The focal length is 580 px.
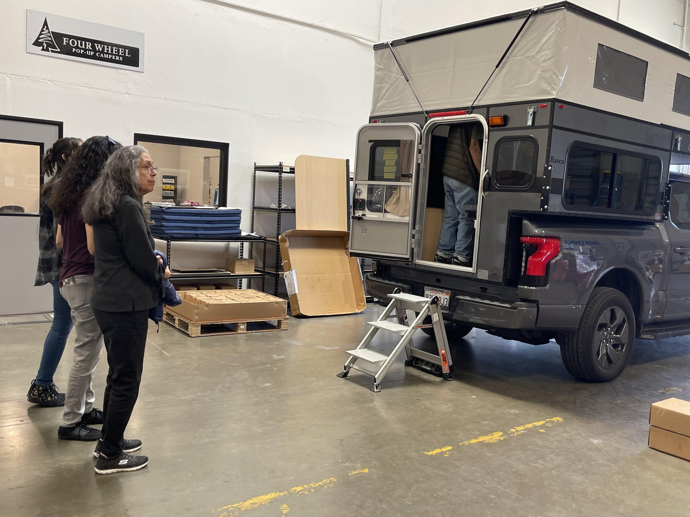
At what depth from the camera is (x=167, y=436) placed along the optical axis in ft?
12.2

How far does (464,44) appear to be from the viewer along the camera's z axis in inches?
210

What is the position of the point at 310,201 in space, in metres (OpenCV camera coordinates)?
(-0.49, -0.81, 8.23)

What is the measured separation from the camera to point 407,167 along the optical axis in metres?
5.71

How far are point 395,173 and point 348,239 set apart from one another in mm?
2829

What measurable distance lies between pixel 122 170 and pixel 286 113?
6.22 metres

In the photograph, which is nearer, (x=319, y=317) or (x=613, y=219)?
(x=613, y=219)

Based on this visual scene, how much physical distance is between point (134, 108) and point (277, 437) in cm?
545

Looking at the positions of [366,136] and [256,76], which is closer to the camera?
[366,136]

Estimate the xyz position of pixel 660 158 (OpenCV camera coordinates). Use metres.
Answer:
(3.10, -0.98, 5.67)

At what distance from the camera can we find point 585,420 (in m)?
4.48

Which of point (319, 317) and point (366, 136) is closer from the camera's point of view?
point (366, 136)

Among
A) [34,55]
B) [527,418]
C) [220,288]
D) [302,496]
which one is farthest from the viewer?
[220,288]

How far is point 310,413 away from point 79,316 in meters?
1.78

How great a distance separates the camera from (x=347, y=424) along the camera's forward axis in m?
4.11

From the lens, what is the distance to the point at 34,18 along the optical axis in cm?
680

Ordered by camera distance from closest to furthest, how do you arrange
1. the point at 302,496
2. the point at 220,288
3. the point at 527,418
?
the point at 302,496 < the point at 527,418 < the point at 220,288

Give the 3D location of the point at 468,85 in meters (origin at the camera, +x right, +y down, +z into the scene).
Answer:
(1.13, -1.59, 5.29)

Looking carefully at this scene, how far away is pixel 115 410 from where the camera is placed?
310 centimetres

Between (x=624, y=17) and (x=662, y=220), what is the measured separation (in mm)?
8961

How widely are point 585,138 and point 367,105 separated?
5.58 metres

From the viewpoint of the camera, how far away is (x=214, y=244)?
8492mm

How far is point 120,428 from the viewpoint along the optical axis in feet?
10.4
